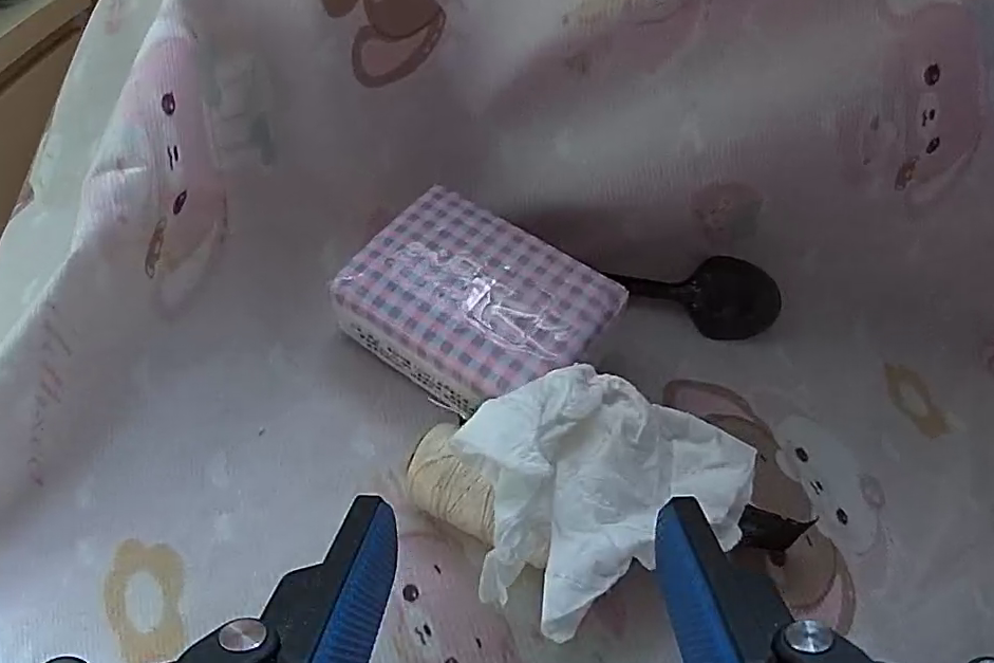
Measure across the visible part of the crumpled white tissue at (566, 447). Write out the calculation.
True span: about 4.5 cm
Endpoints: (528, 381), (631, 561)
Span in the image = sqrt((631 - 528)^2 + (561 - 381)^2) = 207 px
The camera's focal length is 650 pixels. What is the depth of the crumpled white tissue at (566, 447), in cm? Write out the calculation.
Depth = focal length * true span / span in the image = 650 * 4.5 / 207 = 14.1 cm
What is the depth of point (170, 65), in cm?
15.7
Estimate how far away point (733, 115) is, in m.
0.18
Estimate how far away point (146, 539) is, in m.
0.15
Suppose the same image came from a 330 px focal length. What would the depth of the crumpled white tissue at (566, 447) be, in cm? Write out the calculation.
Depth = focal length * true span / span in the image = 330 * 4.5 / 207 = 7.2 cm
